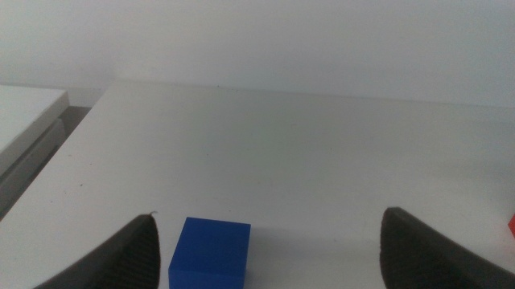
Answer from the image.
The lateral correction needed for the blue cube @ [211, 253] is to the left.
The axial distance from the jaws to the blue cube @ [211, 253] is 11 centimeters.
